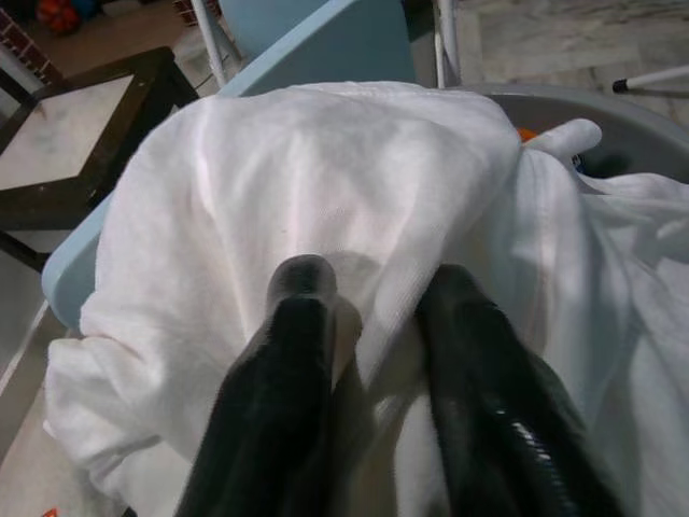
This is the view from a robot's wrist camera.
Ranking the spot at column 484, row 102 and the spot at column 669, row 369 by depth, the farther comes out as the spot at column 484, row 102.
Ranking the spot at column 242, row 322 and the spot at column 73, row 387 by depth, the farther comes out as the spot at column 73, row 387.
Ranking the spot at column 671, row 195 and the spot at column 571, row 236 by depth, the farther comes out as the spot at column 671, row 195.
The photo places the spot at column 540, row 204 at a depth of 13.5 centimeters.
